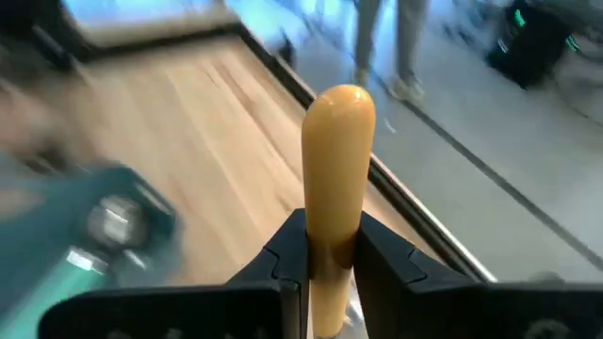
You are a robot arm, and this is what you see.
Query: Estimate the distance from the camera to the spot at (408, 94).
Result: 2.12 m
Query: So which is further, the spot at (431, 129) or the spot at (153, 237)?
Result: the spot at (431, 129)
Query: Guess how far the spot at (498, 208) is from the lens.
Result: 1.59 m
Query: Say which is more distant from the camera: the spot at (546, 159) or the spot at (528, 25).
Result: the spot at (528, 25)
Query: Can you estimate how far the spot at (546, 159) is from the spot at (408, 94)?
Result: 0.95 m
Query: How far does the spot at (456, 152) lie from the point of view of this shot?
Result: 1.83 m
